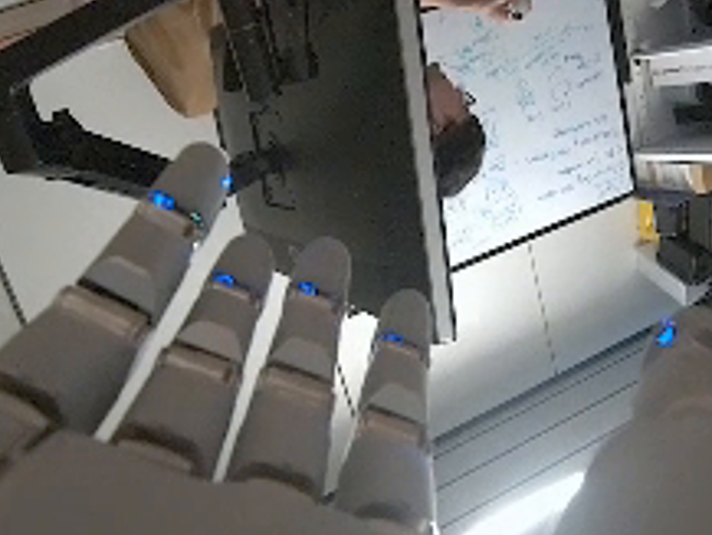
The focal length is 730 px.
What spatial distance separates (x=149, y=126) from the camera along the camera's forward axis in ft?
7.285

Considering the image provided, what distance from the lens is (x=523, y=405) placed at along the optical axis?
2.894 meters

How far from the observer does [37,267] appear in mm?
2288

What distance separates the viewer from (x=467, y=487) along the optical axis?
8.219ft

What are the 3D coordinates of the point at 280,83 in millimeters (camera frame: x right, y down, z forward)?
(-88, -205, 911)

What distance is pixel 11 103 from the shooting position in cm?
69.9

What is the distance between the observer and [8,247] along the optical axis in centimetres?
225.2

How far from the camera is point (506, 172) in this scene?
252.8 cm

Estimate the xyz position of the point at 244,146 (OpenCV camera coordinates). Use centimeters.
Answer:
(-15.9, -16.2, 109.6)

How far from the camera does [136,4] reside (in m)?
0.698

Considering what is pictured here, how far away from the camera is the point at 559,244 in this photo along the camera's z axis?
291.5cm

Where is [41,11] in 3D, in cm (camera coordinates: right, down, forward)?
(-43.3, -32.6, 107.5)
